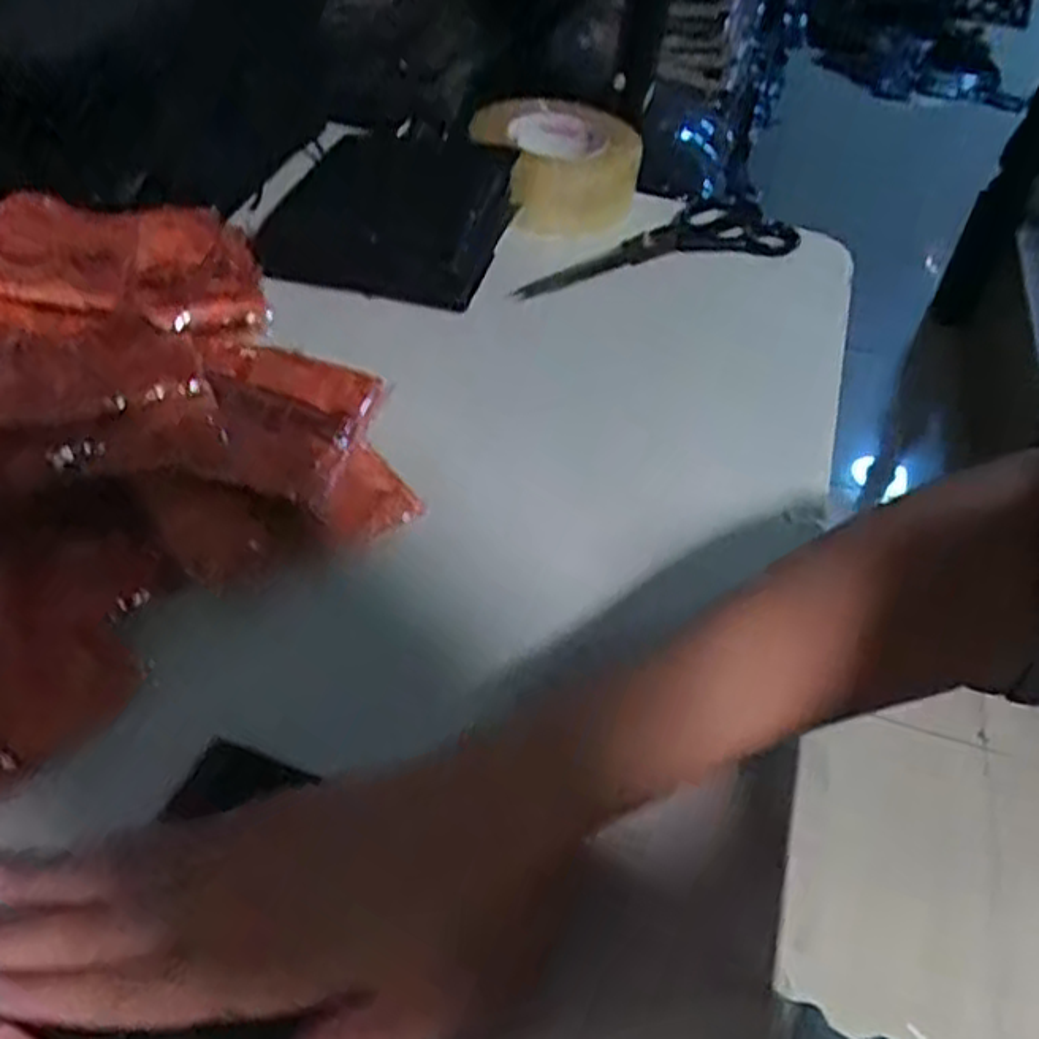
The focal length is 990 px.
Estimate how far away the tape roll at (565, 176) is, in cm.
75.7
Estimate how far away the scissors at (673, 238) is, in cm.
72.5
